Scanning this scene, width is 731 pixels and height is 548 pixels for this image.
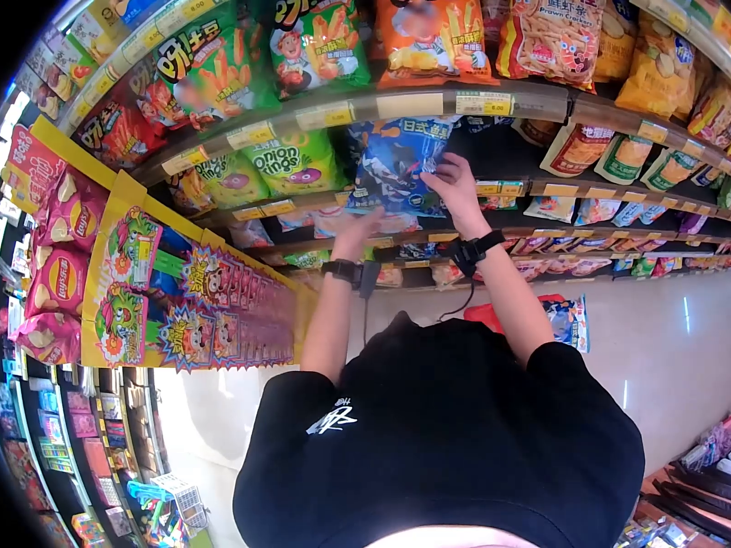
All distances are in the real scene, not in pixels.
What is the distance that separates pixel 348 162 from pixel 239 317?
0.484 meters

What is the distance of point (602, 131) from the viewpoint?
0.334 m

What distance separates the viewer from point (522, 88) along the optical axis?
0.280 m

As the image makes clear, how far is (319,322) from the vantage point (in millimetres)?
425

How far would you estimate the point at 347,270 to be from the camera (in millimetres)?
490

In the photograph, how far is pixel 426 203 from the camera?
0.486 metres

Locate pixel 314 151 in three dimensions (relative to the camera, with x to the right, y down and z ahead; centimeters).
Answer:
(-9.1, -20.7, 44.0)

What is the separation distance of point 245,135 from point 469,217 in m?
0.379

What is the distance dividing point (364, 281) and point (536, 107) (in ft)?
1.345

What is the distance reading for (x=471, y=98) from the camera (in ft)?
1.016

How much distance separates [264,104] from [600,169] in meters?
0.699

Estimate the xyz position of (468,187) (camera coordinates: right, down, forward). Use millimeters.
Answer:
(164, -142, 419)

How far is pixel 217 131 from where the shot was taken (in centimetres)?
37.1

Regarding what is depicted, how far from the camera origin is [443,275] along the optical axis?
1.256 meters

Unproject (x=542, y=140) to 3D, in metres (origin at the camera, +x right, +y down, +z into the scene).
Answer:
(0.390, -0.307, 0.488)

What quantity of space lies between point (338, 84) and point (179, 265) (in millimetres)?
481

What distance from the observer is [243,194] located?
558 mm
